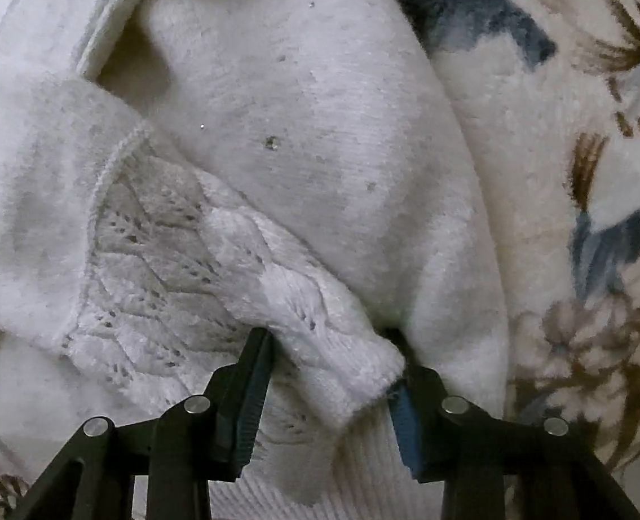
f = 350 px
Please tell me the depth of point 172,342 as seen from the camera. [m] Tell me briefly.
Point 172,342 is at a depth of 0.097 meters.
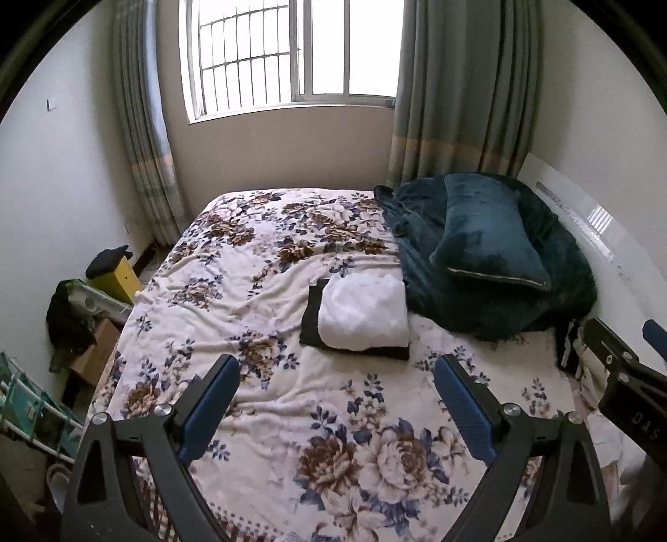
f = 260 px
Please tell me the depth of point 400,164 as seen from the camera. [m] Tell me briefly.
Point 400,164 is at a depth of 1.402 meters.
